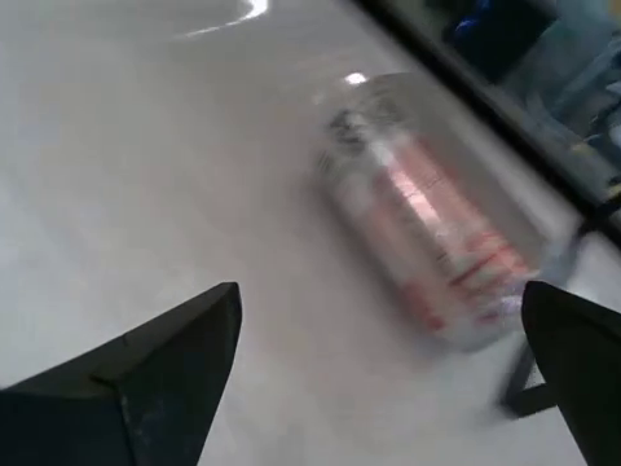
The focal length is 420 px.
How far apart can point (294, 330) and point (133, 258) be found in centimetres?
6.7

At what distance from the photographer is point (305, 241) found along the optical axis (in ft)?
0.648

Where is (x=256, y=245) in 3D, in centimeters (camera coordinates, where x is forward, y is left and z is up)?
(18.6, 2.3, -0.5)

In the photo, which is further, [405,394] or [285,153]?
[285,153]

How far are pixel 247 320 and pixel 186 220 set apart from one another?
0.163ft

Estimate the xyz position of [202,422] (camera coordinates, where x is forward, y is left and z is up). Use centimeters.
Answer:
(8.5, 2.1, -3.7)

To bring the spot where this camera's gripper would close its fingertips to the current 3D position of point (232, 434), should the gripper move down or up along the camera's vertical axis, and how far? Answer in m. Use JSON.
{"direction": "down", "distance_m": 0.048}

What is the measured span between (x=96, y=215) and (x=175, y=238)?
30mm

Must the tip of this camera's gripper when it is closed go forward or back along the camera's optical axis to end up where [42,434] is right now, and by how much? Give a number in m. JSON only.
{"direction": "back", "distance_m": 0.061}

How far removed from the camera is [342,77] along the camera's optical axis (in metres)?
0.292

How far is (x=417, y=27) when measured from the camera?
353 millimetres

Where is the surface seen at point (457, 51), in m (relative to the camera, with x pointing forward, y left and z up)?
(0.353, -0.128, 0.159)

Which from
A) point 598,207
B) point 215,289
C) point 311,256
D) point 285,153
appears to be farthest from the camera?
point 598,207

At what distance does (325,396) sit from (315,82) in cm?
19.7

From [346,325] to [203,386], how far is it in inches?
4.06

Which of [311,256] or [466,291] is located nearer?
[466,291]

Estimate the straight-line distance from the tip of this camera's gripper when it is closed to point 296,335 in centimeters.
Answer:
7.0

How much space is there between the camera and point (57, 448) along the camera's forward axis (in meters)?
0.049

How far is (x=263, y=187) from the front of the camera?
0.207 meters

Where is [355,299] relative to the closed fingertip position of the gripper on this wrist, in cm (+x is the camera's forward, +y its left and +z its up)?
(8.2, 0.0, -1.2)

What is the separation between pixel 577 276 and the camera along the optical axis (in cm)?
27.0

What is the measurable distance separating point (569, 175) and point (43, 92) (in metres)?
0.351

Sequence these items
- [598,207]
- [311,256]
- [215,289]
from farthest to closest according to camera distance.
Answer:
[598,207], [311,256], [215,289]

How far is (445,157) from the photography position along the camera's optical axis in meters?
0.170

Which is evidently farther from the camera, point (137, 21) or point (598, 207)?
point (598, 207)

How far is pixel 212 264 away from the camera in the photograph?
173 millimetres

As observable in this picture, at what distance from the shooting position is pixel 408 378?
17.7 centimetres
